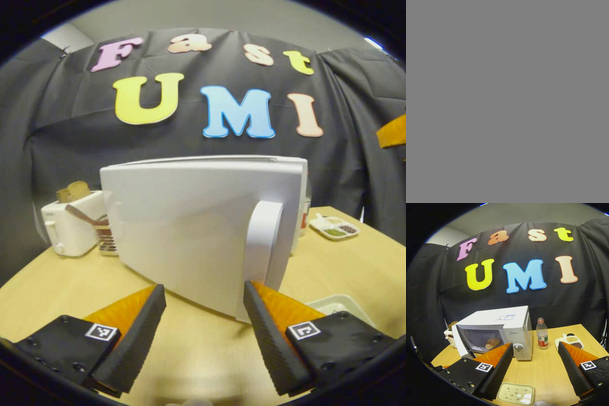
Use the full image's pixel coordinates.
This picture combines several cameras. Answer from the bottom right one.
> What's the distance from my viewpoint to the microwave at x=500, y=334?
38.0 cm from the camera.
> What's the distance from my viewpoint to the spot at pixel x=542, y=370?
27.5 cm from the camera.
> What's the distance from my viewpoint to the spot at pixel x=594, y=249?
36.1 cm from the camera.
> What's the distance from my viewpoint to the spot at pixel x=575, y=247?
50.0 cm from the camera.
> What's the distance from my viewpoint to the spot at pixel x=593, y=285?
49.0 cm from the camera.
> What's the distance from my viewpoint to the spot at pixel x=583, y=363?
4.5 cm from the camera.
